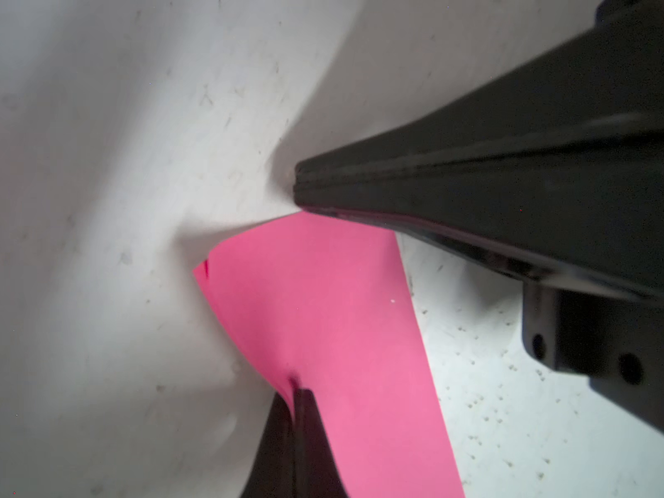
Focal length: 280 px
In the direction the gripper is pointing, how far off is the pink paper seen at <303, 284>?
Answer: 1.6 cm
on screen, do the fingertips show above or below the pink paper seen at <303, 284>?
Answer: below
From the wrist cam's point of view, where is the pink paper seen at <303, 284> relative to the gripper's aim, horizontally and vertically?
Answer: 0.2 cm right, then 3.4 cm up
